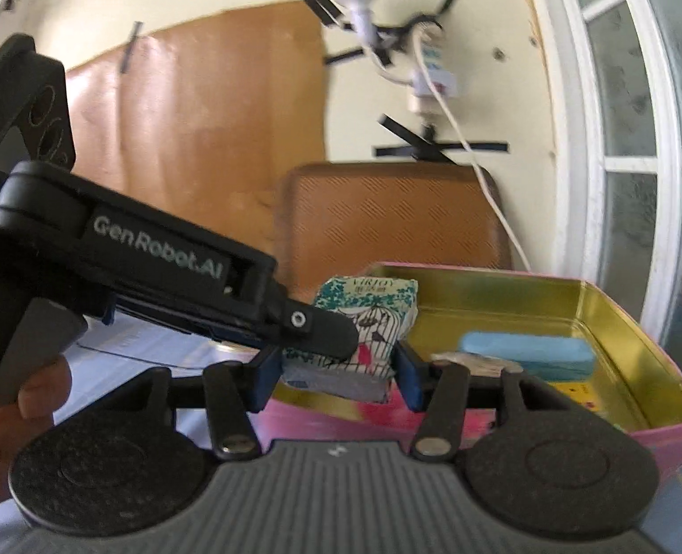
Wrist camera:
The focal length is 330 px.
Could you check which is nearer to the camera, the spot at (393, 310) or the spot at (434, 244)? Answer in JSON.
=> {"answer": "spot at (393, 310)"}
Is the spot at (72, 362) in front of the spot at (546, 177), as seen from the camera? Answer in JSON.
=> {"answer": true}
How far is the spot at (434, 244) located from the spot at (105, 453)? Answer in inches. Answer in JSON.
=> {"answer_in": 18.6}
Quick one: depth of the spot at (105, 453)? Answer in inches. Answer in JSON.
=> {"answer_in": 1.7}
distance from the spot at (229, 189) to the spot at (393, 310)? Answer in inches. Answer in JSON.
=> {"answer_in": 18.1}
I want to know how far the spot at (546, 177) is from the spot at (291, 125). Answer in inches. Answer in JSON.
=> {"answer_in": 17.6}
